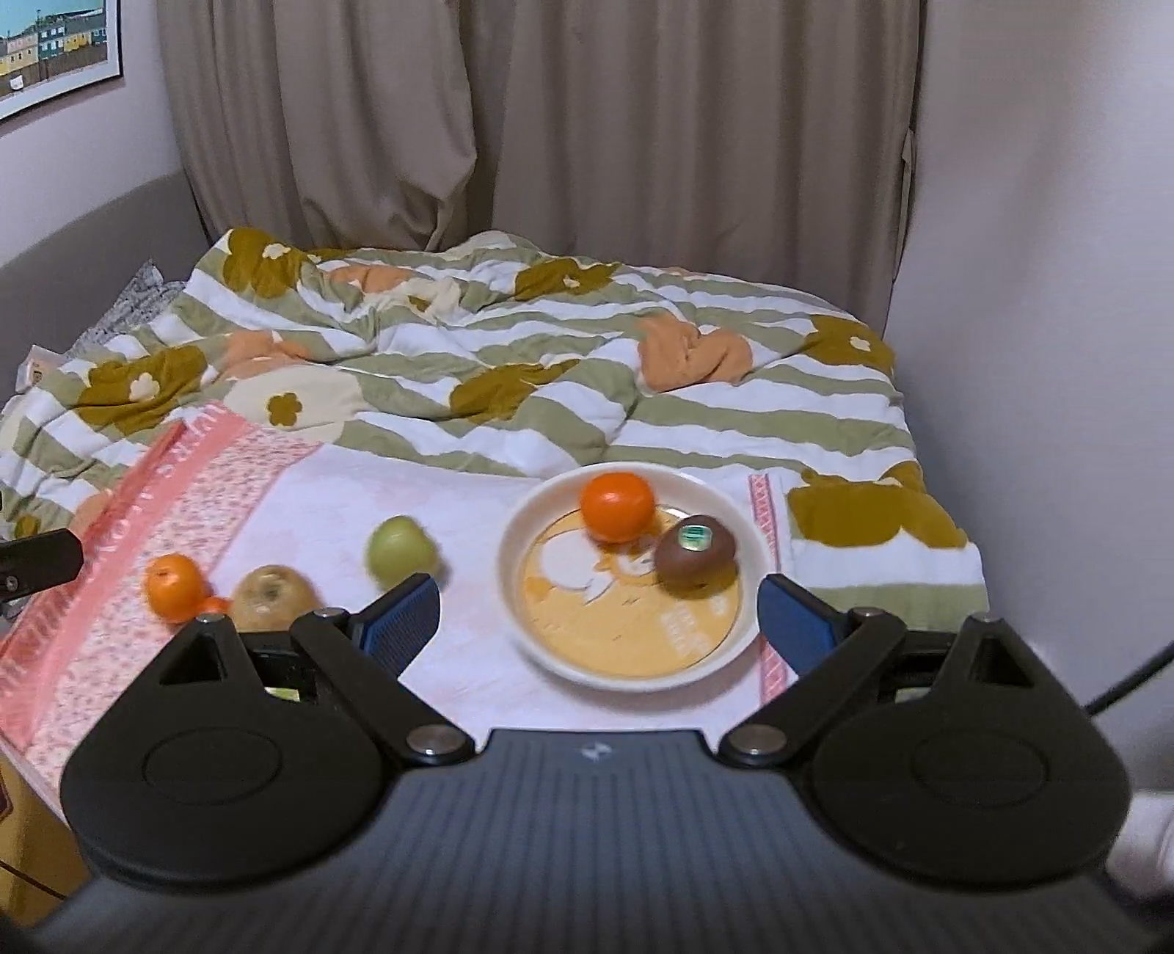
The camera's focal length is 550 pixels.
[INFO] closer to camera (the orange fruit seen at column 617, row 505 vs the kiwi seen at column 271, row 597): kiwi
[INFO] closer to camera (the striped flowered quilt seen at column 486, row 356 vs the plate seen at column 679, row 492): plate
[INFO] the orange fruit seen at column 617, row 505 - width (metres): 0.06
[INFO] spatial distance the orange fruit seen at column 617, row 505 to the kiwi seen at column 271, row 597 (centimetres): 26
